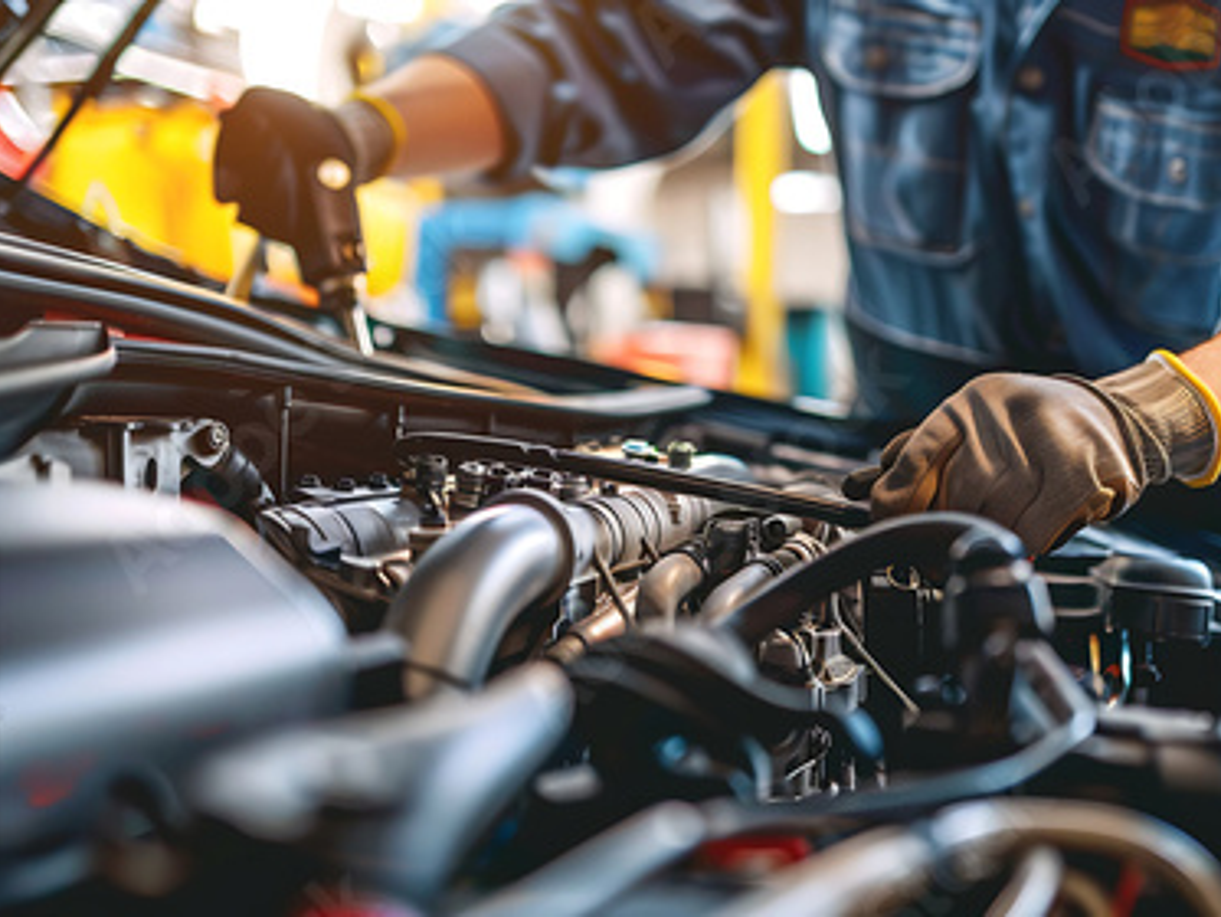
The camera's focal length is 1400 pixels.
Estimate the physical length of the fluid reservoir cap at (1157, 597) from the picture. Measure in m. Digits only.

0.062

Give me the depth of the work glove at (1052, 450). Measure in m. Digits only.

0.730

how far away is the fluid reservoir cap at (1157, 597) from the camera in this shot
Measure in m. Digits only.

0.697

